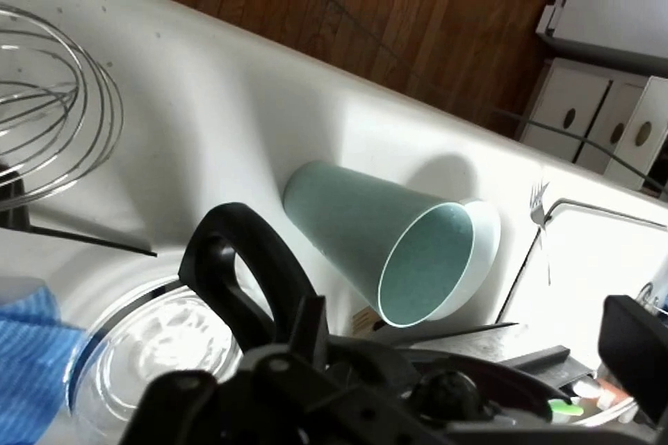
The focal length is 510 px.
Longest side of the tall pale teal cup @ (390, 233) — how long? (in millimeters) It measures roughly 129 millimeters.
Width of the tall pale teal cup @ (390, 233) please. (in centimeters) Maybe 7.2 centimeters.
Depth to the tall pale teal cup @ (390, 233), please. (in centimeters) Maybe 29.9 centimeters.
